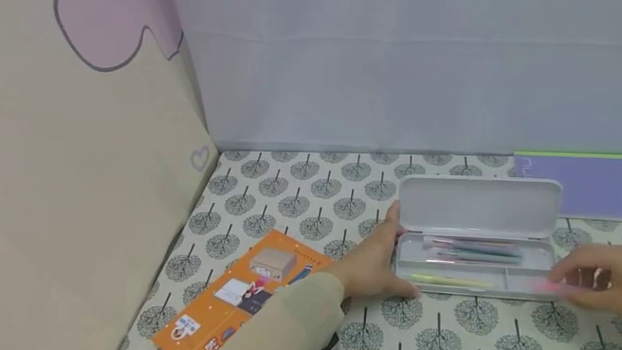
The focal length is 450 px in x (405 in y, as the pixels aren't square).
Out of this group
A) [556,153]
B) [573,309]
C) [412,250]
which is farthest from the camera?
[556,153]

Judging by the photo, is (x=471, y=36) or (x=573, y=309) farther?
(x=471, y=36)

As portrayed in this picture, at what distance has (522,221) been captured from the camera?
569 millimetres

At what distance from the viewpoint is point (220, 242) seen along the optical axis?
672 millimetres

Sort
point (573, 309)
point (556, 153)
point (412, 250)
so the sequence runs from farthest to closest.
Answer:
point (556, 153)
point (412, 250)
point (573, 309)

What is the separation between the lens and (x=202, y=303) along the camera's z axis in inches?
22.90

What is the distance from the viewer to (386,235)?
55.2 cm

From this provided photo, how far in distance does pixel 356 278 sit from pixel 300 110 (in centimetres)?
36.1

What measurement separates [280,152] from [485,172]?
0.349 meters

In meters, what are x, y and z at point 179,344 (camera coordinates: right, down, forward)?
(-0.157, 0.224, 0.545)

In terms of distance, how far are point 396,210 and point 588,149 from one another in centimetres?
34.1

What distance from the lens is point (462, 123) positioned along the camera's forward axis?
0.717 m

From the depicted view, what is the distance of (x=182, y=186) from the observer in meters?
0.713

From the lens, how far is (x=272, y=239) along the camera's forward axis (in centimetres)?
65.1

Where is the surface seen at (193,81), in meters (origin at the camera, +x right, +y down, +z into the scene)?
(-0.193, -0.170, 0.769)

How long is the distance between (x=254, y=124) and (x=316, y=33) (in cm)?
20.8

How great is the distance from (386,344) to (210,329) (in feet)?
0.697

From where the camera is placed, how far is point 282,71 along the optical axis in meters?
0.722

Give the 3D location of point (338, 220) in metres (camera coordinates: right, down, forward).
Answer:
(0.041, 0.076, 0.670)

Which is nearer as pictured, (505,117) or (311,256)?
(311,256)

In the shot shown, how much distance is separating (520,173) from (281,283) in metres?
0.406

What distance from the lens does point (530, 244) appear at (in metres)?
0.577

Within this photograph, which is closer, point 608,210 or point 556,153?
point 608,210
